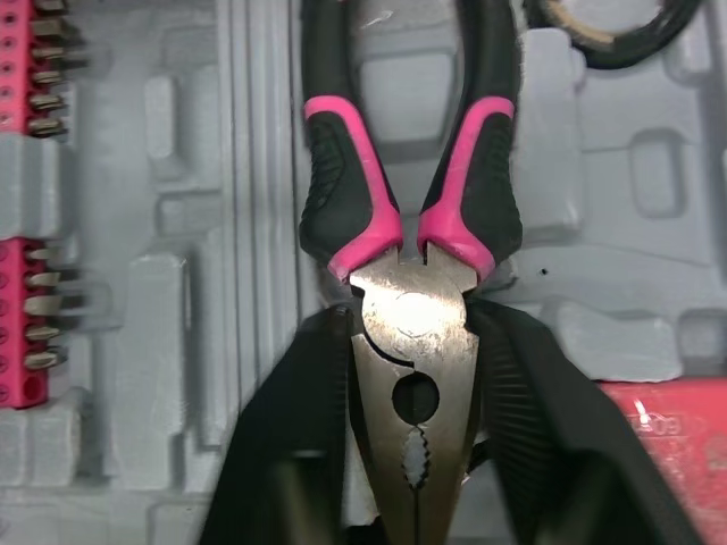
> the depth at the pliers at (411, 307), in centimeters? Reply in plain English.
9.1 centimeters.
> How much more remote from the camera is the spot at pixel (667, 228) than the spot at pixel (392, 228), in centimeters? Reply in plain English.
The gap is 3.2 centimeters.
> What's the camera depth reading for the spot at pixel (335, 390), in centimeters? Reply in plain English.
I'd estimate 6.8 centimeters.
> Estimate how far from the lens the spot at pixel (454, 483) is. (in centimeters) Reply in plain English.
Close to 8.7 centimeters.
> Quick check: how far is the pliers at (411, 307) from the spot at pixel (527, 363), in centimeters? Reply in plain English.
Roughly 2.7 centimeters in a straight line.
> Compute the depth difference, the spot at pixel (6, 32) minus the spot at pixel (527, 363). (in centimeters) Reply in plain English.
Roughly 6.1 centimeters.
> What's the distance from my viewpoint to the spot at pixel (215, 229), in centimeters? Reply in plain English.
Around 13.0 centimeters.
